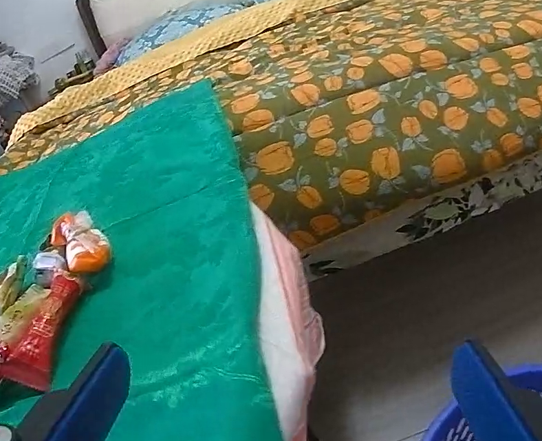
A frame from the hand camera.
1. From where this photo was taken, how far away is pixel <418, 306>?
Approx. 79.8 cm.
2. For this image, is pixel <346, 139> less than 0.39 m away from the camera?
No.
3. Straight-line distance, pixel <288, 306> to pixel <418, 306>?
Approx. 60.7 cm.
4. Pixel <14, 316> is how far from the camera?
Approx. 33.6 cm.
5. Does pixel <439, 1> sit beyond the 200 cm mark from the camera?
No.
